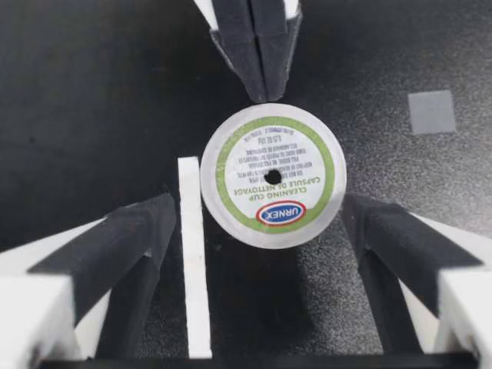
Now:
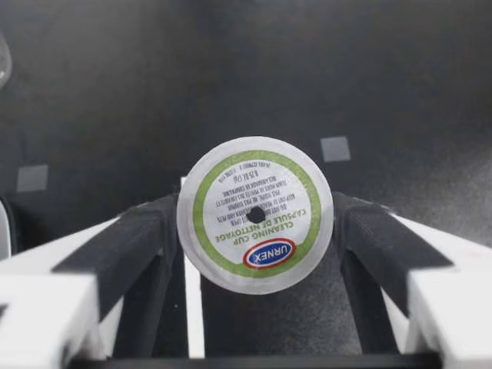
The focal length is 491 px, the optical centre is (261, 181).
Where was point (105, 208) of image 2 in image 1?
[57, 212]
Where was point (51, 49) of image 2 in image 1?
out of view
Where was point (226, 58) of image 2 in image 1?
out of view
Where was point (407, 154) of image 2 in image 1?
out of view
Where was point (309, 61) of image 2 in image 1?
out of view
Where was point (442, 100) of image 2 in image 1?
out of view
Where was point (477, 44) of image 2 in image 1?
out of view
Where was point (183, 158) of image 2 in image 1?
[181, 128]
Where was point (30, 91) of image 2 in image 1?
out of view
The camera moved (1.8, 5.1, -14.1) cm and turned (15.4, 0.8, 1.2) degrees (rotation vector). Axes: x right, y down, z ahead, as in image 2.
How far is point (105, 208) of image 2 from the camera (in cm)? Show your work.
Match in image 1: (57, 212)
Lens distortion: small
With the camera's turn undone = (57, 212) rotated by (-15.4, -0.8, -1.2) degrees = (39, 356)
Parallax in y = 356 - 208 = 148 px
Pixels from centre = 356 - 181 = 175 px
Depth = (focal length · move down - pixels from centre · move ahead) / parallax = (491 · 5.1 - 175 · (-14.1)) / 148 = (2504.1 - (-2467.5)) / 148 = 4971.6 / 148 = 33.6 cm
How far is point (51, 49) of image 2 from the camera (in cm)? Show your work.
Match in image 1: out of view, so can't triangulate
Estimated depth ≈ 38.2 cm
